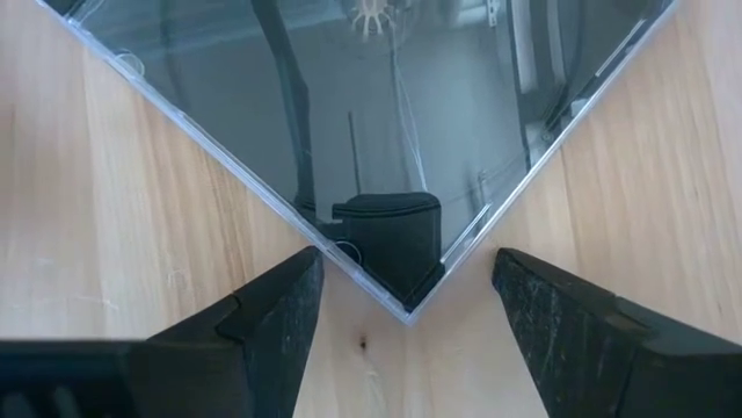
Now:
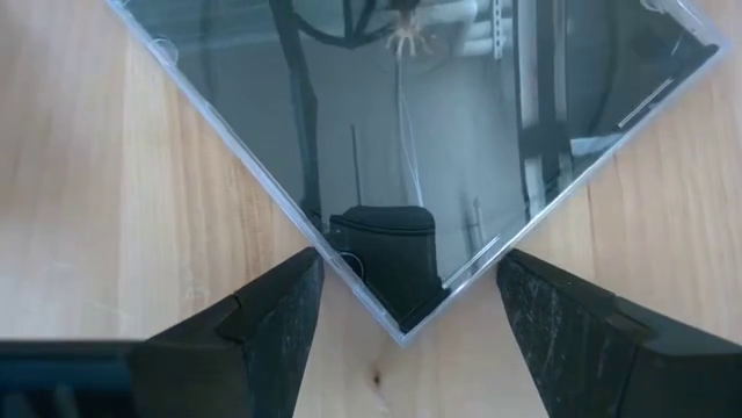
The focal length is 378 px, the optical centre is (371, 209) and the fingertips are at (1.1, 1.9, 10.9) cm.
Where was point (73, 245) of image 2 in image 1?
[52, 239]
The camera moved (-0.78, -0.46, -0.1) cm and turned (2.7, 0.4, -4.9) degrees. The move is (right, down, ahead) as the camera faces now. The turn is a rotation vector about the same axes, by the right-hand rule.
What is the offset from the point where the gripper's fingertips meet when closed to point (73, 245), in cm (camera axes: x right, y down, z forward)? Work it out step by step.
Match in image 1: (52, 239)
Lens distortion: small
With the camera's turn undone = (52, 239) rotated by (-2.7, -0.4, 4.9) degrees = (44, 229)
Shift in x = 44 - 73 = -29 px
Pixels from centre = 44 - 371 = -327 px
Depth = (focal length * move right - pixels from centre * move ahead) / shift = (378 * (-0.78) - (-327) * (-0.1)) / (-29) = (-294.84 - 32.7) / (-29) = -327.54 / (-29) = 11.3 cm
Right of the camera: about -9.1 cm
Down from the camera: about 1.1 cm
Offset = (right, down, depth) - fingertips = (-9.1, 1.1, 11.3) - (1.1, 1.9, 10.9) = (-10.2, -0.8, 0.4) cm
Is that point where the fingertips would close? no
